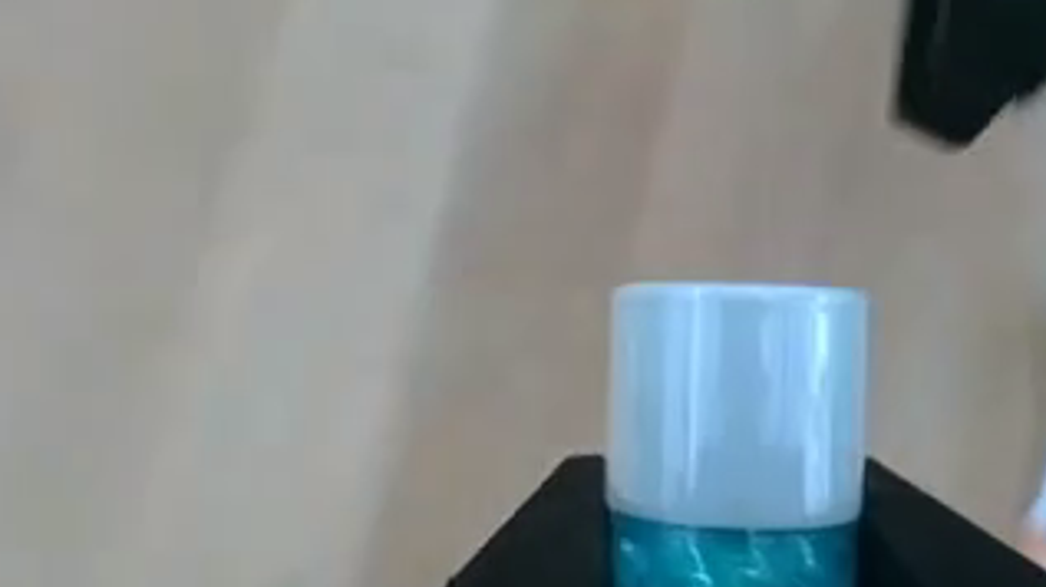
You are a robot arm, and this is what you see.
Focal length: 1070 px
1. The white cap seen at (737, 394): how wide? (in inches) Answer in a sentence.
A grasp on the white cap seen at (737, 394) requires a jaw opening of about 0.9 inches.
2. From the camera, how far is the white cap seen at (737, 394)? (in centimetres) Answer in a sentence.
The white cap seen at (737, 394) lies at roughly 8.8 centimetres from the camera.
